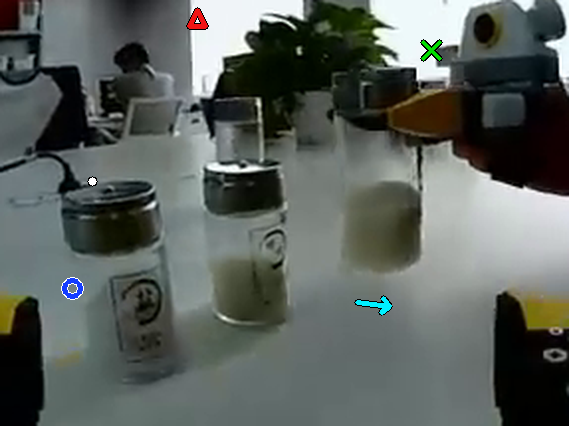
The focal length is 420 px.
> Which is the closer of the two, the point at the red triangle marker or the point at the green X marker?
The point at the green X marker, I think.
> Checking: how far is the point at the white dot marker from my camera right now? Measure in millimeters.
626 mm or so.
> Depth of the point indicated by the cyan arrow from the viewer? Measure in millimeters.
The depth is 241 mm.
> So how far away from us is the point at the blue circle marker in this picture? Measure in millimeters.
264 mm.
